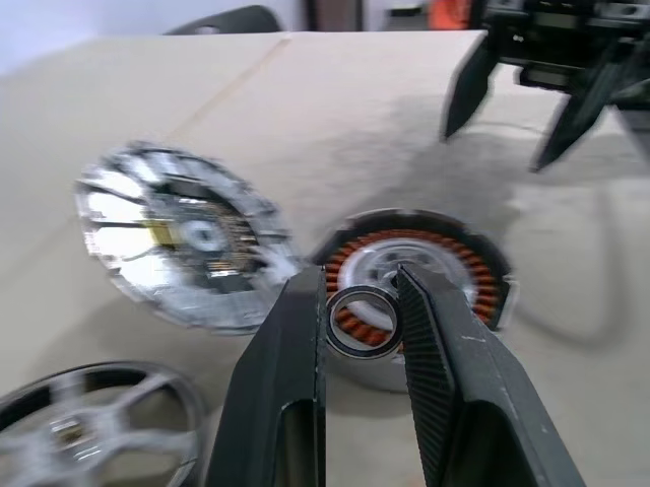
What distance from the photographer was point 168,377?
0.162 m

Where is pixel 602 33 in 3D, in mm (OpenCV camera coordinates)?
(136, -104, 193)

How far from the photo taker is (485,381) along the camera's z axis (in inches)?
2.37

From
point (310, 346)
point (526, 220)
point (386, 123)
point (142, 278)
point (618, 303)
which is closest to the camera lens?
point (310, 346)

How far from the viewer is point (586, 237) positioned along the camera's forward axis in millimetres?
221

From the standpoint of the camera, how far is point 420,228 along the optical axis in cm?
21.4

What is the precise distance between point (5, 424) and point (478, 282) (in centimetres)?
19.6

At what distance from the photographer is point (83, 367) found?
6.39 inches

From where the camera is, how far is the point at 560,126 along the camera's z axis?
0.192 metres

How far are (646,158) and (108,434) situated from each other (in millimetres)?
353

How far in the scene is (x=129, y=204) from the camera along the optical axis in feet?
0.450

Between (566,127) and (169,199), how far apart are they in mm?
183

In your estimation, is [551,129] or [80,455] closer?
[80,455]

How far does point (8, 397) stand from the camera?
0.149 meters

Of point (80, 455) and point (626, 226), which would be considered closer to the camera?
point (80, 455)

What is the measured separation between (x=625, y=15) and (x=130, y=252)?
0.240 meters

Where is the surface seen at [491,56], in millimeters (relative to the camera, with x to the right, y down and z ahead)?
(96, -109, 229)

